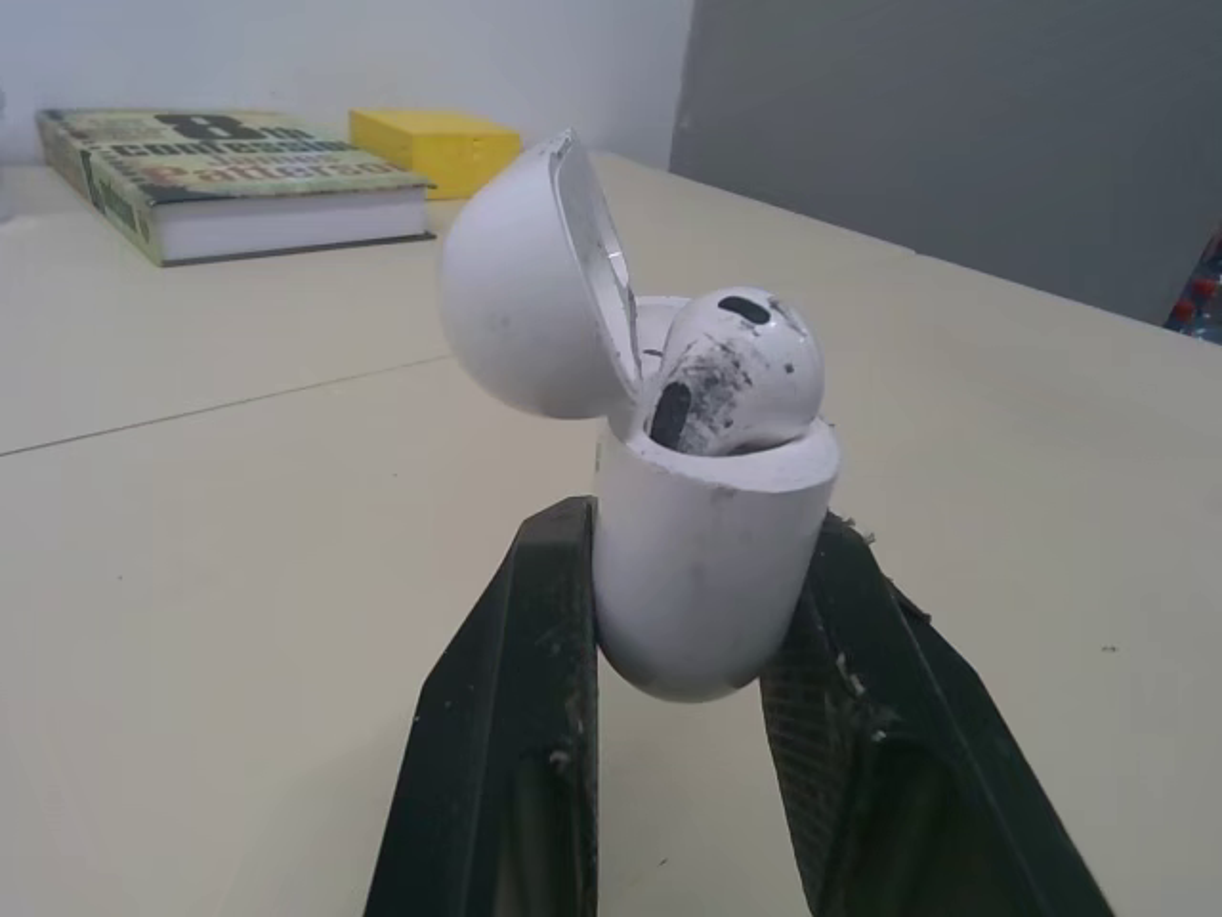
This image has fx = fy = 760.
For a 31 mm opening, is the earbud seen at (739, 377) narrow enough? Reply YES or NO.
YES
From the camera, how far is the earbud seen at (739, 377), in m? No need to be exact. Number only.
0.06
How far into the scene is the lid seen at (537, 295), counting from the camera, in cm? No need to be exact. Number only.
6
